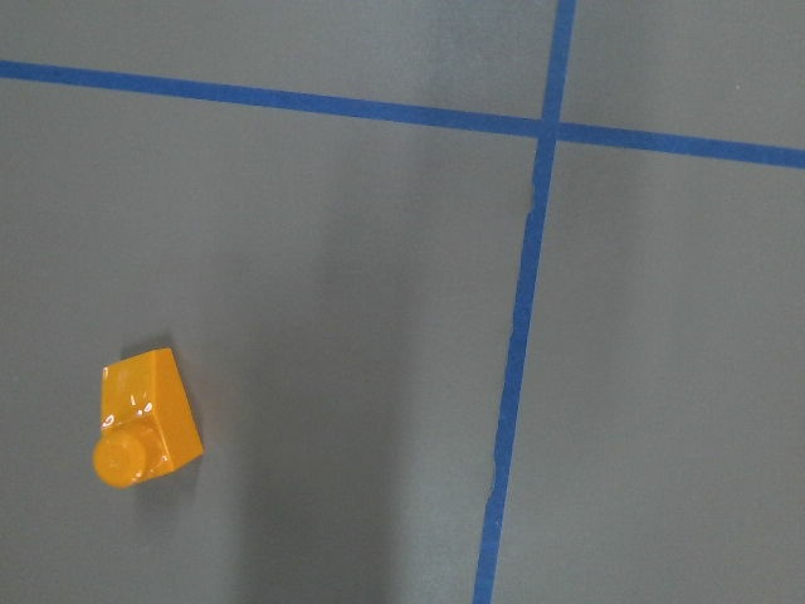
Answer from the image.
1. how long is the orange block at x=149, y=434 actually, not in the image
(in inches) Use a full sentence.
From one end to the other, the orange block at x=149, y=434 is roughly 2.6 inches.
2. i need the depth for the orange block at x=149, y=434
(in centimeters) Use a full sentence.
The depth of the orange block at x=149, y=434 is 29.5 centimeters.
